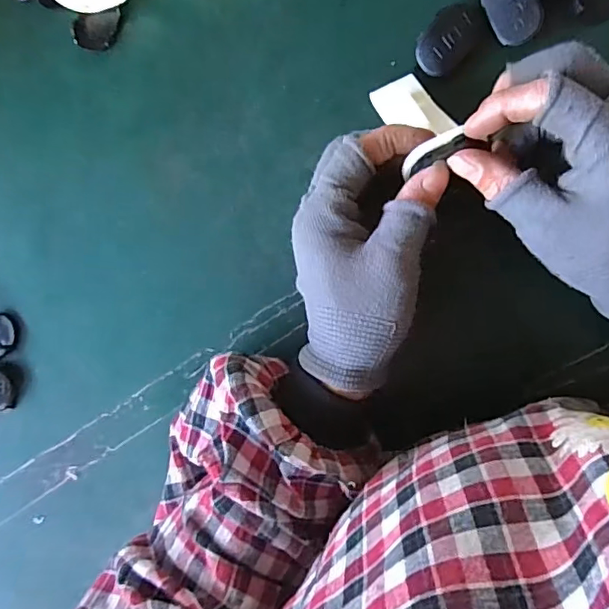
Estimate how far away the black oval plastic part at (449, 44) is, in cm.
31.9
